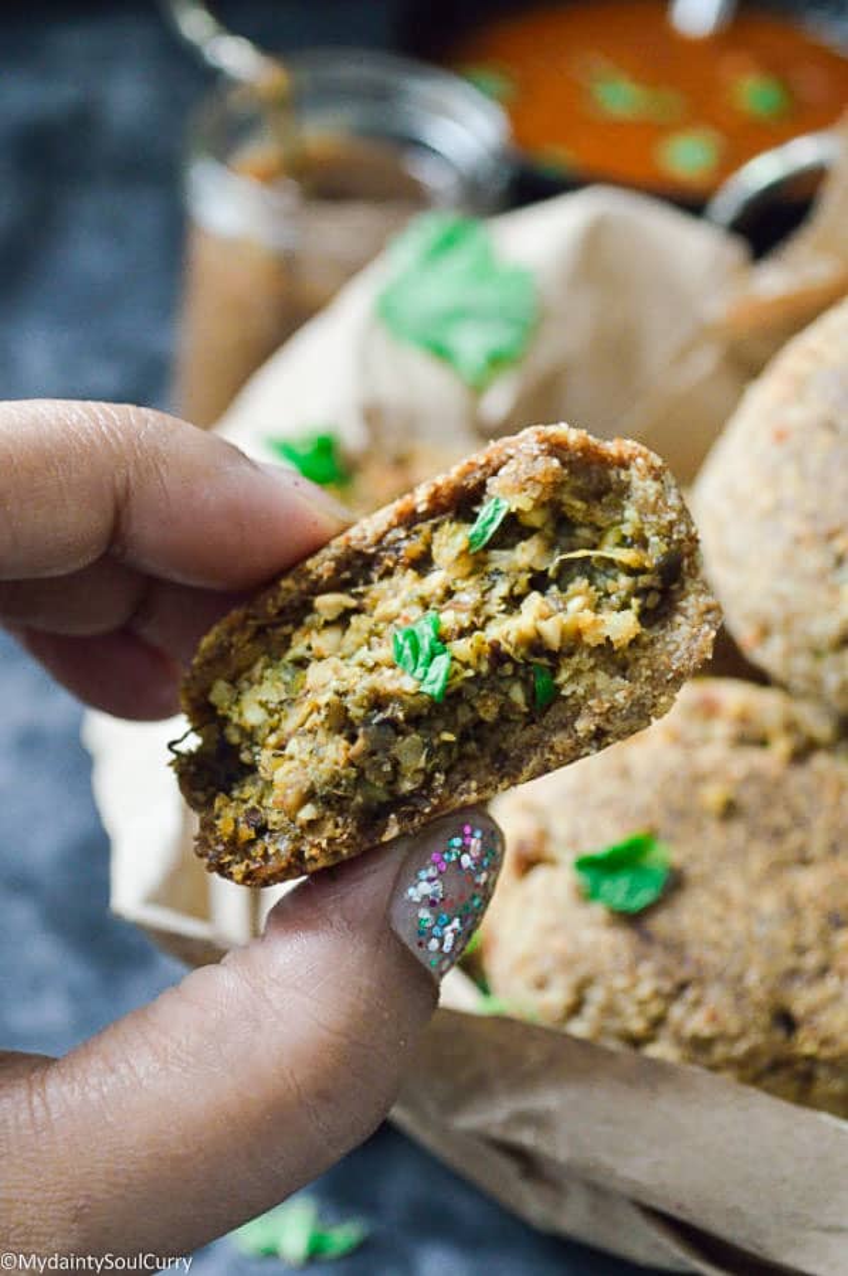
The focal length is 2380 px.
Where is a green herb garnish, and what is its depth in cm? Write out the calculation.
Position in the image: (458, 298)
Edges: (406, 230), (509, 365)
Size in the image = √((509 − 406)² + (365 − 230)²) = 170 px
Real size ≈ 2.9 cm
Distance = focal length × real size / size in the image = 2380 × 2.9 / 170 = 40.6 cm
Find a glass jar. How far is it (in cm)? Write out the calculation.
Position in the image: (314, 200)
Edges: (175, 387), (447, 73)
Size in the image = √((447 − 175)² + (387 − 73)²) = 415 px
Real size ≈ 8.3 cm
Distance = focal length × real size / size in the image = 2380 × 8.3 / 415 = 47.6 cm
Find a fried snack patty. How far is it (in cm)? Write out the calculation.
Position in the image: (499, 625)
Edges: (193, 804), (682, 511)
Size in the image = √((682 − 193)² + (804 − 511)²) = 570 px
Real size ≈ 6.3 cm
Distance = focal length × real size / size in the image = 2380 × 6.3 / 570 = 26.3 cm
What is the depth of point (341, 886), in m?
0.264
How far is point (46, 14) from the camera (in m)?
0.570
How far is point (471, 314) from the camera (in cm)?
40.2
